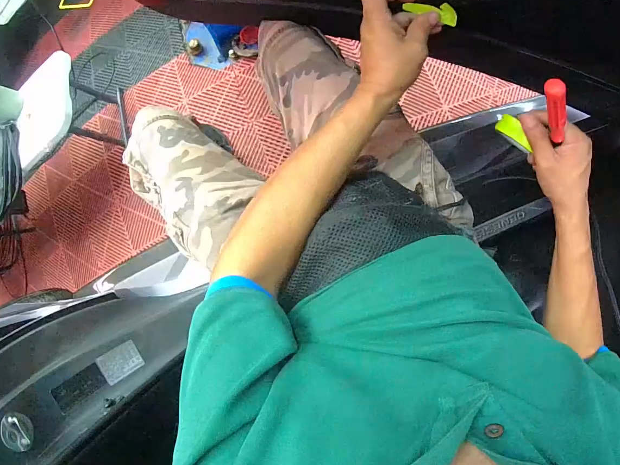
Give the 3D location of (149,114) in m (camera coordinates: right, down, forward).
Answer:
(-0.282, -0.197, 0.497)

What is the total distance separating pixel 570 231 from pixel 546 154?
3.80 inches

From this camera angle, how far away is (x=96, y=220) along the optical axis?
1.106m

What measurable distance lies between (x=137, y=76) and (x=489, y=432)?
139.5 centimetres

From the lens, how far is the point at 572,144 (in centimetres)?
26.7

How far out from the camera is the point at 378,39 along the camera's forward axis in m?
0.295

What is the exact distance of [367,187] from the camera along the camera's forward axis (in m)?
0.350

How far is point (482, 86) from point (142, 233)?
1274mm

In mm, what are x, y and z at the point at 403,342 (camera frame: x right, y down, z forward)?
(74, 91, 254)

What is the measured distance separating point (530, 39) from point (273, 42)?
0.495 metres

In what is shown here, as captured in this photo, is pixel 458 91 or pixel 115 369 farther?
pixel 458 91

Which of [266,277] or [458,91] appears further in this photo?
[458,91]

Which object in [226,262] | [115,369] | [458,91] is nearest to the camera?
[226,262]

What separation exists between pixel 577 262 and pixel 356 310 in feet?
0.878

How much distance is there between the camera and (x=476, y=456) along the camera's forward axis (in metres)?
0.144

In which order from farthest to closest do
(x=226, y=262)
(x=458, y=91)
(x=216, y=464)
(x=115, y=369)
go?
(x=458, y=91)
(x=115, y=369)
(x=226, y=262)
(x=216, y=464)

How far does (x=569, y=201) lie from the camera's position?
28.6 centimetres

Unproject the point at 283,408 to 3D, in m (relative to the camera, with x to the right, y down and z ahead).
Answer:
(-0.023, 0.120, 0.207)

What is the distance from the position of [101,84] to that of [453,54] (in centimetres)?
130.0

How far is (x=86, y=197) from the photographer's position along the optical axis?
109.3 cm

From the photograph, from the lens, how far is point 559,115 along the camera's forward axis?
23.5 cm

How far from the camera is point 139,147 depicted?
49.2 centimetres

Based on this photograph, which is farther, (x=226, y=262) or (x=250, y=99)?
(x=250, y=99)
